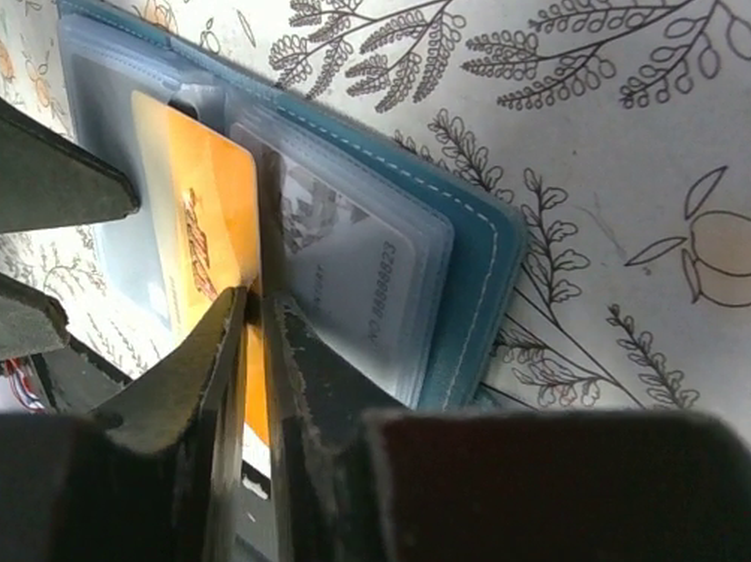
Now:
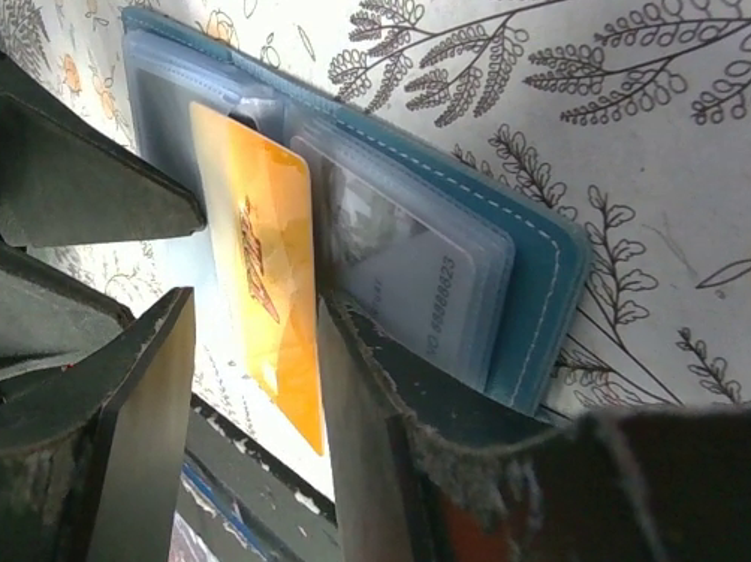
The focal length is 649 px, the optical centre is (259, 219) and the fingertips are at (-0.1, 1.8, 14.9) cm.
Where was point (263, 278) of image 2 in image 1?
[209, 271]
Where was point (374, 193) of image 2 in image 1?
[315, 180]
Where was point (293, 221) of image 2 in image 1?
[238, 211]
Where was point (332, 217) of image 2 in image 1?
[275, 205]
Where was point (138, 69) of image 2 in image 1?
[74, 55]
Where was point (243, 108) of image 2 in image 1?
[183, 94]
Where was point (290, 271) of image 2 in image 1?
[236, 263]
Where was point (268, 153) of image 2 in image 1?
[210, 141]
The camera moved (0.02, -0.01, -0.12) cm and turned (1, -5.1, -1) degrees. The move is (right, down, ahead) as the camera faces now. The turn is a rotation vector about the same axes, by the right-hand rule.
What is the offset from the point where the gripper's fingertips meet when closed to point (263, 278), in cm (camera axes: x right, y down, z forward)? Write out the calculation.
Match in image 1: (209, 271)
Lens distortion: small
With the camera's turn undone = (209, 271) rotated by (-1, 5.1, 1) degrees = (266, 282)
Shift in y = 282 - 278 = 4 px, too small to triangulate
Depth ≈ 16.5 cm
Right of the camera = (x - centre x) · depth / focal length = (263 - 259) · 16.5 / 649 = 0.1 cm
Down from the camera = (y - centre y) · depth / focal length = (278 - 219) · 16.5 / 649 = 1.5 cm
From the fingertips = (right, down, depth) - fingertips = (0.1, 1.5, 16.5) - (-0.1, 1.8, 14.9) = (0.2, -0.3, 1.6) cm
Would closing now pinch that exact spot? maybe
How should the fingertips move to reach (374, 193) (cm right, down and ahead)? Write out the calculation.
Match in image 1: (315, 180)
Lens distortion: small
With the camera's turn undone = (315, 180) rotated by (-1, 5.1, 1) degrees = (374, 192)
Shift in y = 192 - 193 = -1 px, too small to triangulate
Depth ≈ 12.9 cm
Right of the camera = (x - centre x) · depth / focal length = (374 - 259) · 12.9 / 649 = 2.3 cm
Down from the camera = (y - centre y) · depth / focal length = (193 - 219) · 12.9 / 649 = -0.5 cm
From the fingertips = (right, down, depth) - fingertips = (2.3, -0.5, 12.9) - (-0.1, 1.8, 14.9) = (2.4, -2.3, -2.0) cm
Would closing now pinch that exact spot? no
